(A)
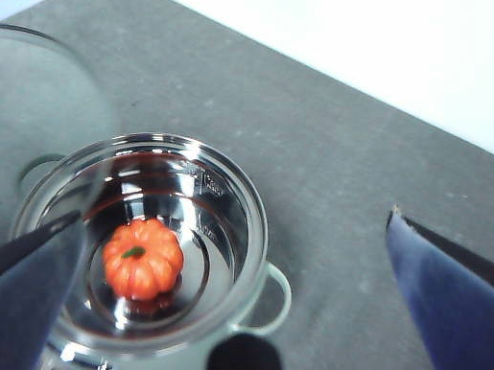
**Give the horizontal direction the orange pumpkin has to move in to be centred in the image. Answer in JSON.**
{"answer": "right"}

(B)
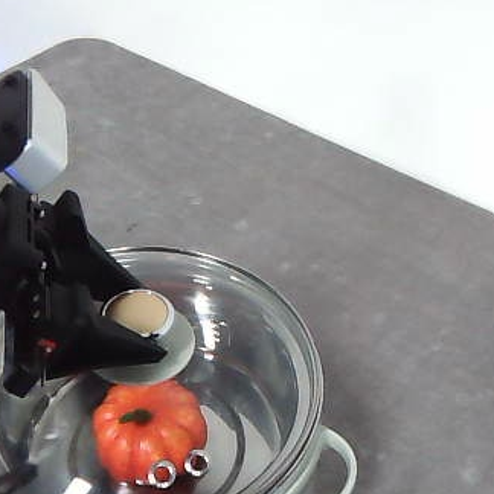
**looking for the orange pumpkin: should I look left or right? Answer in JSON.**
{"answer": "left"}

